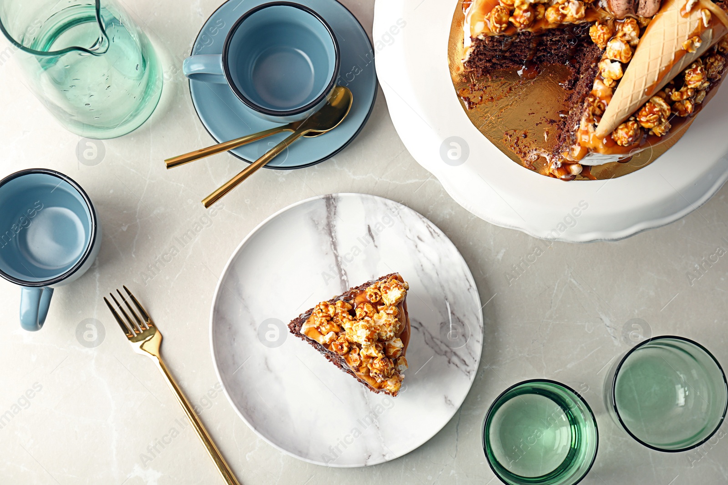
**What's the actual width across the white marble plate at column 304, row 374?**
0.23 meters

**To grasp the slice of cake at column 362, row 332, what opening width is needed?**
0.08 meters

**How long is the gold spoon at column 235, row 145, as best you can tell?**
0.13 meters

